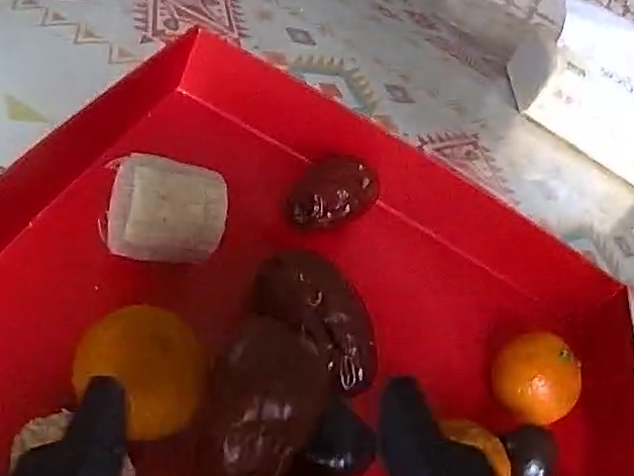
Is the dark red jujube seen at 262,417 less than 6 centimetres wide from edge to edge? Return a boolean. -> True
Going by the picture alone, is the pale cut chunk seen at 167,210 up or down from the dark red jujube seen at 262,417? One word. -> up
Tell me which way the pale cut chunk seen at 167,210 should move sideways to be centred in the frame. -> right
